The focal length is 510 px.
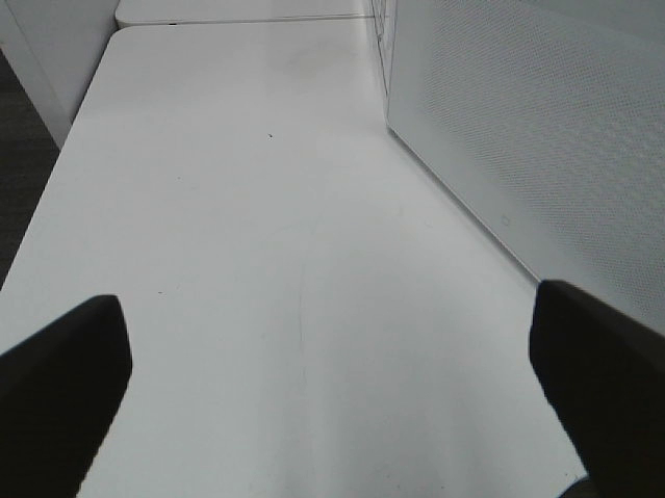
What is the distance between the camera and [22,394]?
0.082 m

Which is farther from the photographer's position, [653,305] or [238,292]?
[238,292]

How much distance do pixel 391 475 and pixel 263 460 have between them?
81 mm

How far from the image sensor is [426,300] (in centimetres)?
40.5

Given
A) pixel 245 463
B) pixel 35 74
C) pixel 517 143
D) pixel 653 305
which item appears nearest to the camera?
pixel 653 305

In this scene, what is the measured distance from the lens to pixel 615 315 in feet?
0.340

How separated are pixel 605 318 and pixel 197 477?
29.6 cm

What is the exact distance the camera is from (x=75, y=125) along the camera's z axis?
0.556 meters

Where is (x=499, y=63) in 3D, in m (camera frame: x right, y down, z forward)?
(0.114, -0.127, 0.350)

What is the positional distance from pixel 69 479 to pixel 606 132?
0.301 meters

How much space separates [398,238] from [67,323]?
0.361 m

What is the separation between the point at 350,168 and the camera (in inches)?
19.68

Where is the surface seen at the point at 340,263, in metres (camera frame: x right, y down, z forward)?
(0.007, 0.012, 0.429)

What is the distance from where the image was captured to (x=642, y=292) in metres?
0.310

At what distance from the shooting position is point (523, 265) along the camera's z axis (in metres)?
0.415

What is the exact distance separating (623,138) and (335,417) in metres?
0.243

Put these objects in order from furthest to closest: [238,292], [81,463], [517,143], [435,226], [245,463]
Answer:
1. [435,226]
2. [238,292]
3. [517,143]
4. [245,463]
5. [81,463]

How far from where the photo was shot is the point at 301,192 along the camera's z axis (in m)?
0.482

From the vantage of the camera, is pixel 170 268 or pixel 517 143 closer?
pixel 517 143

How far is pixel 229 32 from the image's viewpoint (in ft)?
2.190

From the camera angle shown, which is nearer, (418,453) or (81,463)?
(81,463)

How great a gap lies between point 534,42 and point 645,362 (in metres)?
0.279

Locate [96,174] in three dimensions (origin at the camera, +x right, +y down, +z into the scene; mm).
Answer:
(-233, -74, 507)
